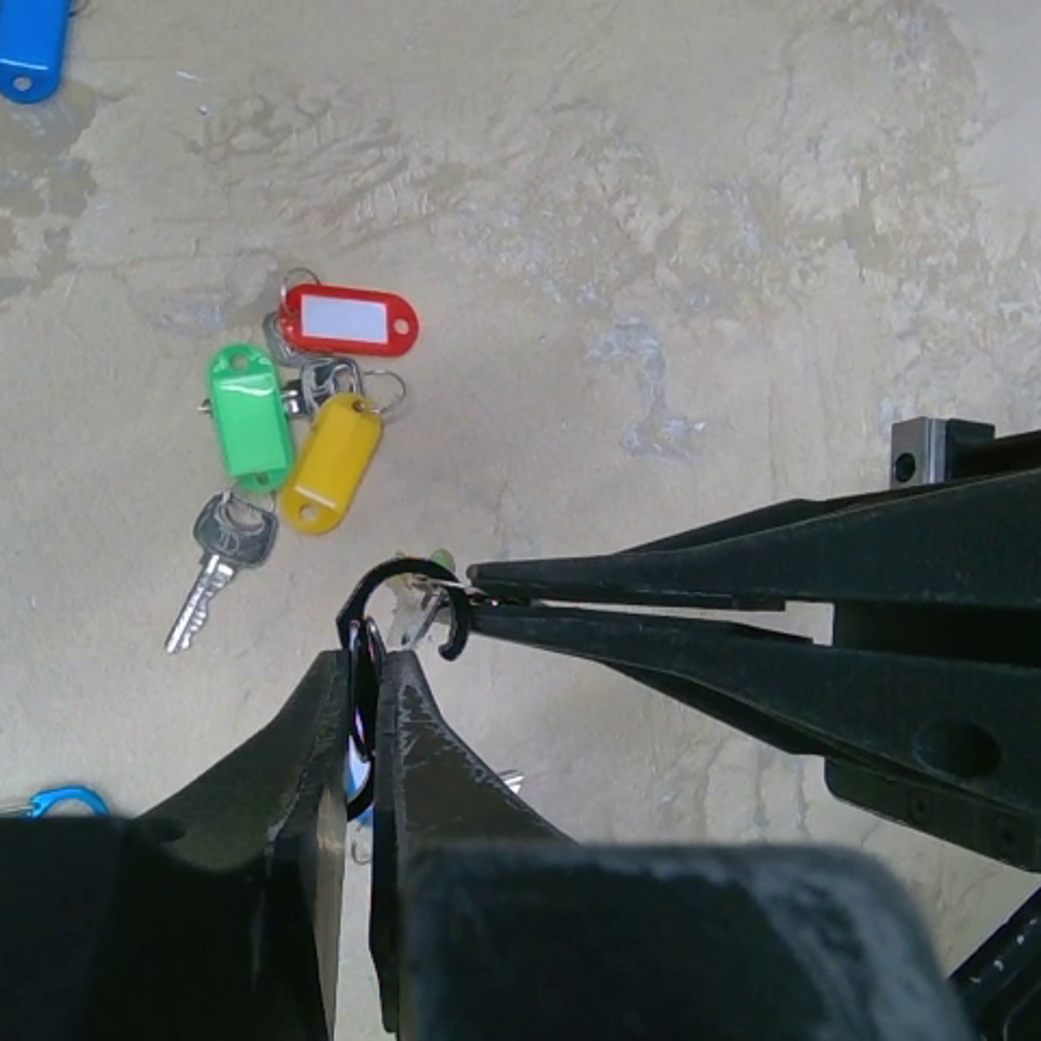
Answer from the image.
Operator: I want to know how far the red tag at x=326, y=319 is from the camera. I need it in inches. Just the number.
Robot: 11
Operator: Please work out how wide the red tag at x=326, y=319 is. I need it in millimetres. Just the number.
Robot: 22
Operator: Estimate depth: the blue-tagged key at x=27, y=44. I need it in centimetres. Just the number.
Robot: 26
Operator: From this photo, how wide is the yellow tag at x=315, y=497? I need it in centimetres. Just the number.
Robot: 2
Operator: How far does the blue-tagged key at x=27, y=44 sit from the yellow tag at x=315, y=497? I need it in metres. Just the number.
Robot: 0.17
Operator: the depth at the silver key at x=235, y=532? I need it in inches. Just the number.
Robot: 11
